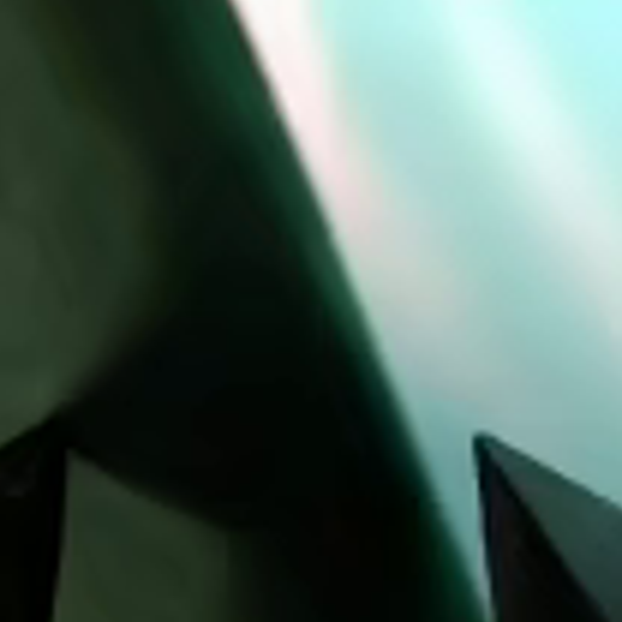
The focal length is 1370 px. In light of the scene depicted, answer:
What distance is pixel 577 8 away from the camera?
0.448 ft

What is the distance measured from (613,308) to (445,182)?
24 mm

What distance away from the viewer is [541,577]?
0.14 meters

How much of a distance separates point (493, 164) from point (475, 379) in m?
0.03

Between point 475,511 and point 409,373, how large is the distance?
2.0cm

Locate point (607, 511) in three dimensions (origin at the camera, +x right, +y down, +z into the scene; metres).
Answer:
(0.030, 0.020, 0.142)

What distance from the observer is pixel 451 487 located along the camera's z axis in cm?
17.9

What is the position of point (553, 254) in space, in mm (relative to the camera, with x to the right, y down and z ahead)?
(27, -6, 155)

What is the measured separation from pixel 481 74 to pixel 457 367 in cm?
4.2

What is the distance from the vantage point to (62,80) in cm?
14.8

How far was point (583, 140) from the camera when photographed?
0.14m

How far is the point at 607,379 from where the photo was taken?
160mm

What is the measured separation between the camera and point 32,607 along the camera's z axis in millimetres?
151

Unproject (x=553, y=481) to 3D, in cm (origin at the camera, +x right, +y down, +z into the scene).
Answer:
(2.6, 1.8, 15.0)

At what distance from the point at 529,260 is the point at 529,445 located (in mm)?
28

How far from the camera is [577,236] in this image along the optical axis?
0.15m

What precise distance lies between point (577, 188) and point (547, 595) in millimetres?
43

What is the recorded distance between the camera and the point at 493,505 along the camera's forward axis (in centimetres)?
15.6
